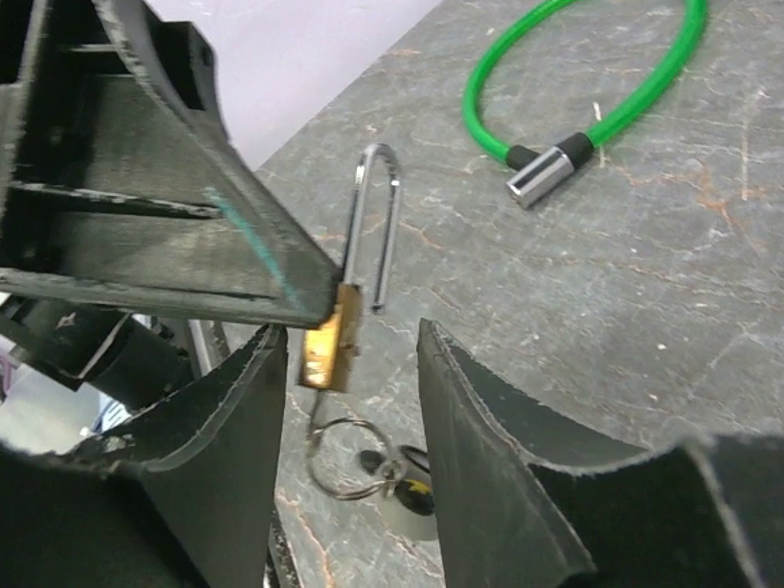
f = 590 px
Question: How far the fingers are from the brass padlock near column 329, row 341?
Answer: About 13 mm straight-line.

